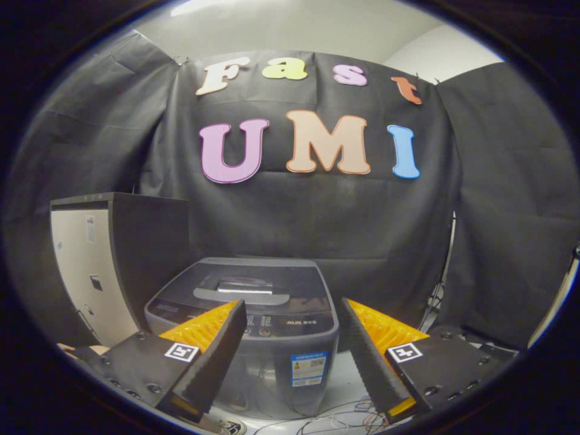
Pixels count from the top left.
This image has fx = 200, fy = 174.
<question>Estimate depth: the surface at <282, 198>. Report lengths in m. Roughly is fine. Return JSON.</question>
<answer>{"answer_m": 0.73}</answer>
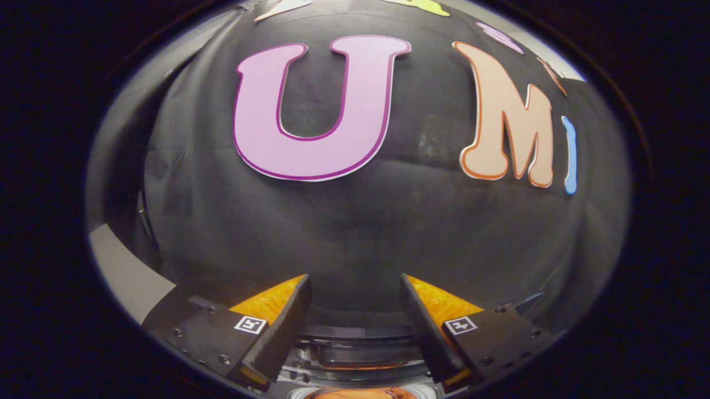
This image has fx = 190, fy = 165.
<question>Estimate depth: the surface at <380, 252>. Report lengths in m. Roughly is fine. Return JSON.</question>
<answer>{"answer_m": 0.30}</answer>
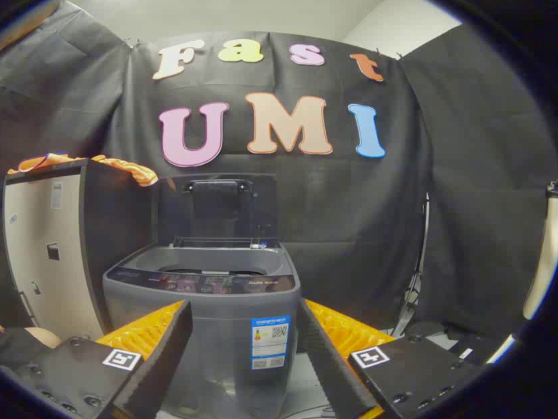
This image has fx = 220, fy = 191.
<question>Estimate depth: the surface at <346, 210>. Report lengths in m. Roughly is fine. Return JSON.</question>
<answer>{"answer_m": 0.84}</answer>
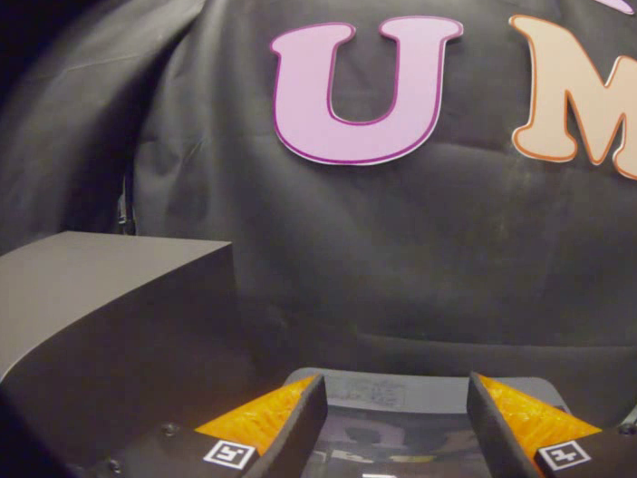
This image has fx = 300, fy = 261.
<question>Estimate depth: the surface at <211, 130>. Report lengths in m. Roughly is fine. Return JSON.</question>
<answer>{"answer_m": 0.50}</answer>
